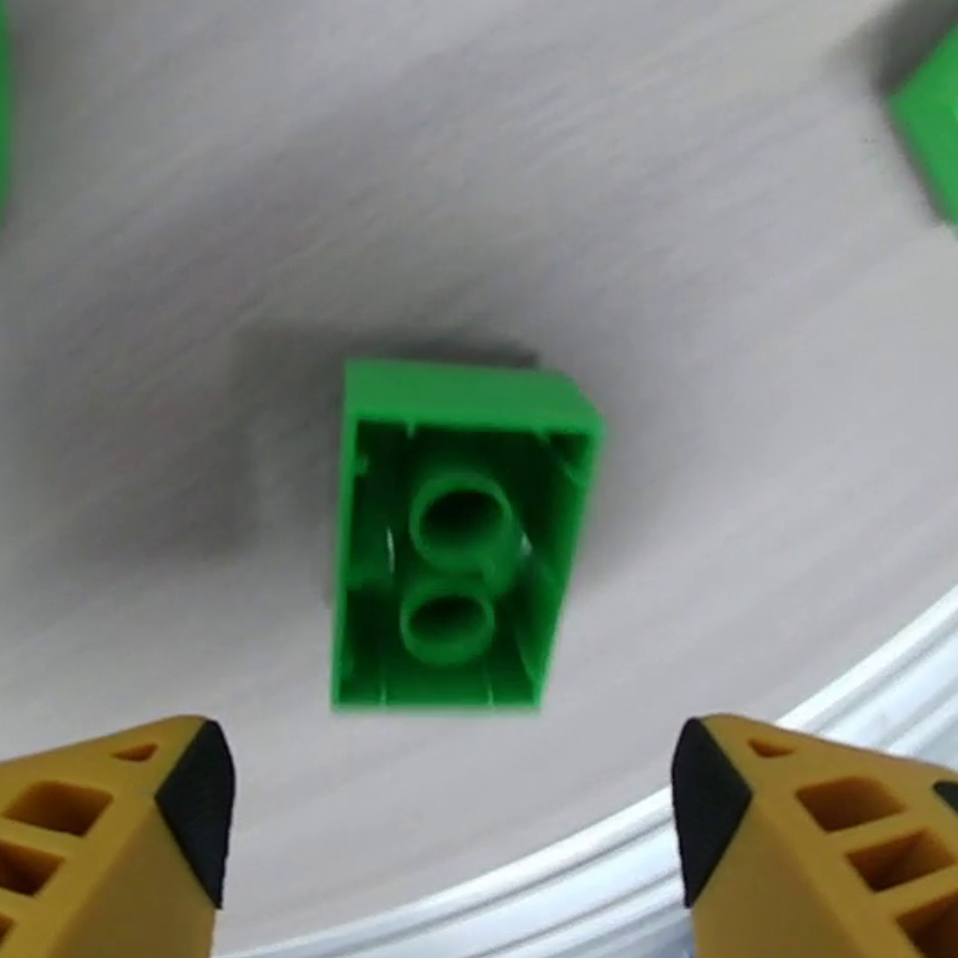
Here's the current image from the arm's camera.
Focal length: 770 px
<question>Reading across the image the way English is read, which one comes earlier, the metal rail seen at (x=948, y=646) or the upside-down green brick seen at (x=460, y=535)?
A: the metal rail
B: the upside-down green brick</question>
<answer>B</answer>
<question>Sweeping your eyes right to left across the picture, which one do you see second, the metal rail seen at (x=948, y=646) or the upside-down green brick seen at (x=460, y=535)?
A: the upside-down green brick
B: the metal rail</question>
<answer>A</answer>
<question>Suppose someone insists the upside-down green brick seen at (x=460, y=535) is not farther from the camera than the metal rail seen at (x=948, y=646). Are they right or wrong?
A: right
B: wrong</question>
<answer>A</answer>
